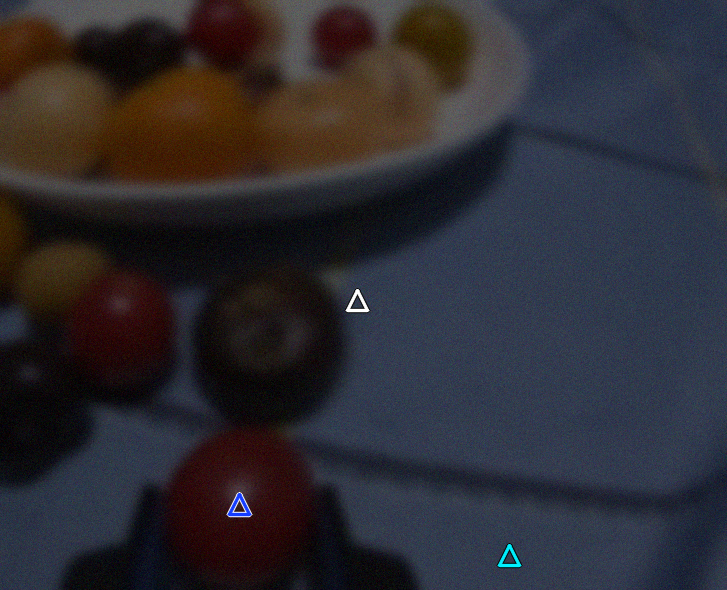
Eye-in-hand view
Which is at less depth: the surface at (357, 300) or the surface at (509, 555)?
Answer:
surface at (509, 555)
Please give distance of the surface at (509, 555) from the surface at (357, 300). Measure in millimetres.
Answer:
86
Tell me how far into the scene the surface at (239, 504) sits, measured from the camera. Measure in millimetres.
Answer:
99
